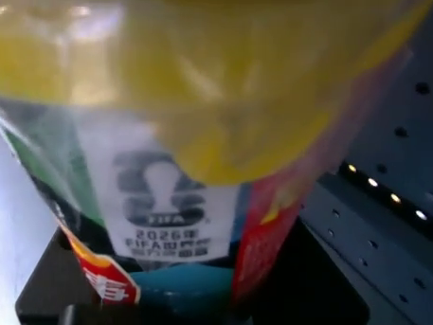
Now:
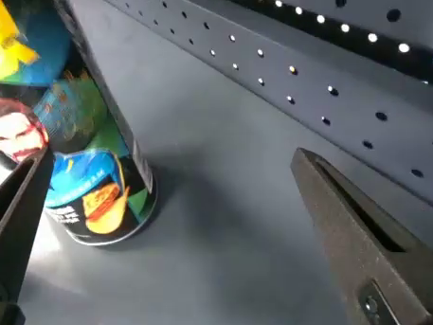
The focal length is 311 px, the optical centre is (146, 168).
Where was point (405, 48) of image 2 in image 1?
out of view
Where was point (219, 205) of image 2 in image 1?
out of view
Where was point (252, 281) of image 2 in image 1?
out of view
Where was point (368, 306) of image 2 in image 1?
on the gripper
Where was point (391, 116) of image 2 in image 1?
out of view
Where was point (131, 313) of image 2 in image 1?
out of view
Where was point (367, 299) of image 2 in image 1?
on the gripper
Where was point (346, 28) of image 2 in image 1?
out of view
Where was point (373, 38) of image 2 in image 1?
out of view
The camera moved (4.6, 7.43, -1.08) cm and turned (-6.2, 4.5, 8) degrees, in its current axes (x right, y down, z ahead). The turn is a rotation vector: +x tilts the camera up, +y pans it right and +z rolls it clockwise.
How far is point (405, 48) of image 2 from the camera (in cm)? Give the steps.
Same point in image 1: out of view, so can't triangulate
Depth ~ 13.8 cm
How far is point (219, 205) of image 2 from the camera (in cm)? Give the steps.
Same point in image 1: out of view, so can't triangulate
Depth ~ 18.8 cm
